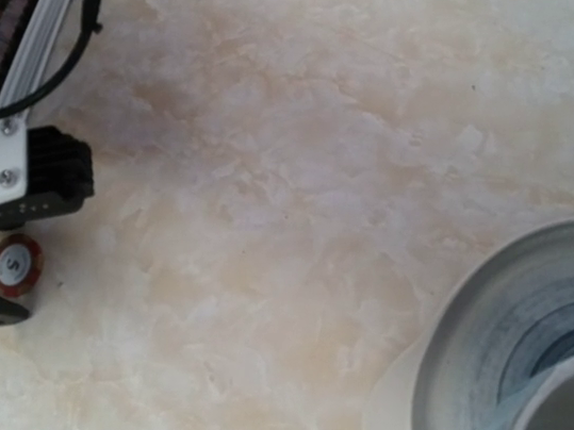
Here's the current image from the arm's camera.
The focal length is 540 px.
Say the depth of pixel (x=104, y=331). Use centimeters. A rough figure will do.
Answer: 29
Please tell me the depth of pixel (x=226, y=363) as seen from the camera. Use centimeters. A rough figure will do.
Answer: 27
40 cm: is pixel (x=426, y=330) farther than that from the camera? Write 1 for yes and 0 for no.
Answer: 0
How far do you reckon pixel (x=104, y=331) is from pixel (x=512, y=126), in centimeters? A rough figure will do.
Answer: 26
